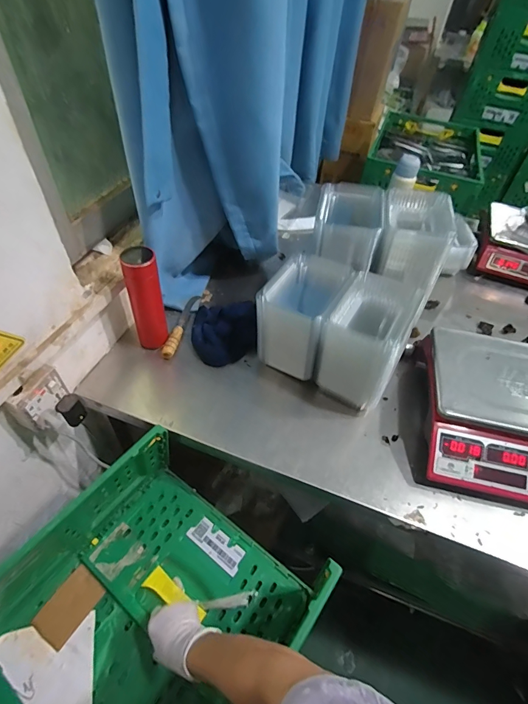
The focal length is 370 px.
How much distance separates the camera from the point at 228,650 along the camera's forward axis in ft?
1.363

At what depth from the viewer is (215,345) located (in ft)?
2.665

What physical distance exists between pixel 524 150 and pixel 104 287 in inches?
80.82

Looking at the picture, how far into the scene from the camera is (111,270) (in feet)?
2.421

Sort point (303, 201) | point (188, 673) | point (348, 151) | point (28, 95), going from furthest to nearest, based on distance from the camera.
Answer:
point (348, 151)
point (303, 201)
point (28, 95)
point (188, 673)

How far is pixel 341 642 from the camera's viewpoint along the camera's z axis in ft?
3.702

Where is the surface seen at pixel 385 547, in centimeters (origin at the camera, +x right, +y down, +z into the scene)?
(34.1, 54.8, 104.8)

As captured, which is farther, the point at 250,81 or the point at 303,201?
the point at 303,201

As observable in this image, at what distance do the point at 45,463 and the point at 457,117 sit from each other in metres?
2.268

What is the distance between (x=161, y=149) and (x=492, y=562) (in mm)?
1115

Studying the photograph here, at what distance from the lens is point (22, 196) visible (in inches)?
20.19

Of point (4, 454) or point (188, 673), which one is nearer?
point (188, 673)

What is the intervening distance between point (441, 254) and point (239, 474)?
73.0 centimetres

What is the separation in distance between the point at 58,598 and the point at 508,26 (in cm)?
240.8

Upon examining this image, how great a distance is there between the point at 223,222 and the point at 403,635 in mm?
1281

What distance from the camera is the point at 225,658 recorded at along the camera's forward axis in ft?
1.348

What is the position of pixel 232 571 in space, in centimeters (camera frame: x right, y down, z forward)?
(-5.5, 38.8, 66.0)

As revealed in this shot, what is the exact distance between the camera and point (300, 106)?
1.167 m

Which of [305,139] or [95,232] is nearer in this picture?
[95,232]

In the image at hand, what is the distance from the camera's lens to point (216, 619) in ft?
2.000

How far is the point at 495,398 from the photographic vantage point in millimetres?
661

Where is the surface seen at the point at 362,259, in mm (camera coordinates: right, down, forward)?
(204, -191, 772)

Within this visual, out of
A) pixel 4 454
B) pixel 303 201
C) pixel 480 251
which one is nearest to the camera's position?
pixel 4 454
